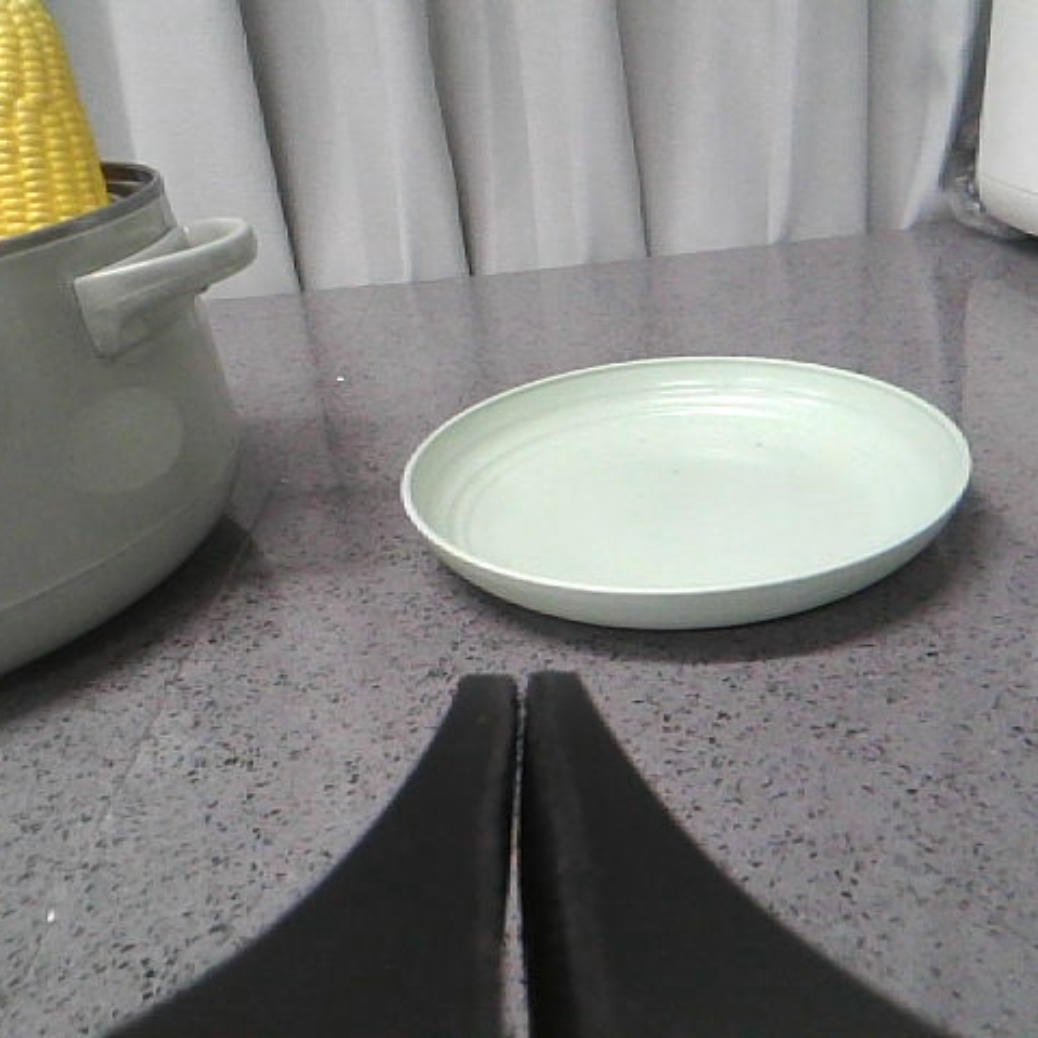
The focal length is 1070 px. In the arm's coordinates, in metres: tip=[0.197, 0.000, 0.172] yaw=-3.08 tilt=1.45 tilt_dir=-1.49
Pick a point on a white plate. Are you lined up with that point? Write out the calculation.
White plate: at (680, 491)
Spot straight below the gripper: below the image
Gap right in the image ≈ 0.048 m
Gap up in the image ≈ 0.264 m
Image right, in the arm's axes = (cos(yaw), sin(yaw)) = (cos(-3.08), sin(-3.08)) = (-0.998, -0.062)
Image up, in the arm's axes = (-sin(yaw), cos(yaw)) = (0.062, -0.998)
Move = gap right × image right + gap up × image up = 0.048 × (-0.998, -0.062) + 0.264 × (0.062, -0.998) = (-0.032, -0.266) m
Target = tip + move = (0.197, 0.000) + (-0.032, -0.266) = (0.165, -0.266) m
Length of the move = √((-0.032)² + (-0.266)²) = 0.268 m
Lined up (within 0.02 m)? 0.268 ≥ 0.02, so no
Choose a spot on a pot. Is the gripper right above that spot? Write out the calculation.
Pot: at (35, 437)
Spot straight below the gripper: below the image
Gap right in the image ≈ -0.144 m
Gap up in the image ≈ 0.189 m
Image right, in the arm's axes = (cos(yaw), sin(yaw)) = (cos(-3.08), sin(-3.08)) = (-0.998, -0.062)
Image up, in the arm's axes = (-sin(yaw), cos(yaw)) = (0.062, -0.998)
Move = gap right × image right + gap up × image up = -0.144 × (-0.998, -0.062) + 0.189 × (0.062, -0.998) = (0.155, -0.180) m
Target = tip + move = (0.197, 0.000) + (0.155, -0.180) = (0.352, -0.180) m
Length of the move = √(0.155² + (-0.180)²) = 0.238 m
Lined up (within 0.02 m)? 0.238 ≥ 0.02, so no
